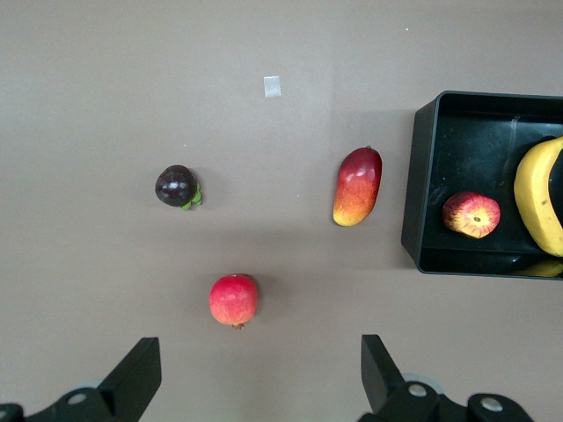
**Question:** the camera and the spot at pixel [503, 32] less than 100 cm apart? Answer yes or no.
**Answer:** Yes.

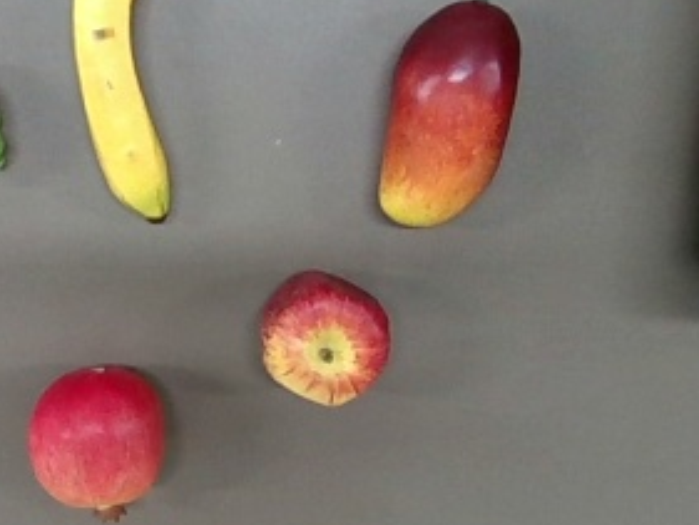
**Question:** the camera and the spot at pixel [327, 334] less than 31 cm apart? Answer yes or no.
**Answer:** No.

